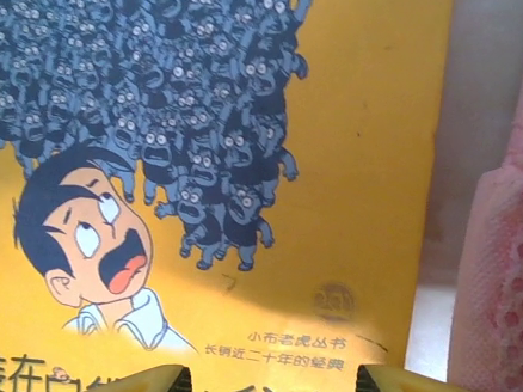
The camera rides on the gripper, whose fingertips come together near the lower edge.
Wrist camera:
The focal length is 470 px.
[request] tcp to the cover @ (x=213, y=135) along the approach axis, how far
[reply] 3.9 cm.
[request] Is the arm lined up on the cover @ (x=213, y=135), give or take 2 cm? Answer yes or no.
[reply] No.
